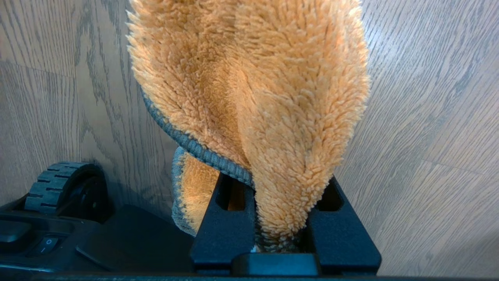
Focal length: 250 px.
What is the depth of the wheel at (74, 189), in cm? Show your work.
Real span ≈ 12.6 cm
Endpoints: (33, 184), (106, 193)
Apparent span = √((106 - 33)² + (193 - 184)²) = 74 px
Distance = focal length × real span / apparent span = 250 × 12.6 / 74 = 42.6 cm
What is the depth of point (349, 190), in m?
0.487
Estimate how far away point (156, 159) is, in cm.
48.6
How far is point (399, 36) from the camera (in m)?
0.367
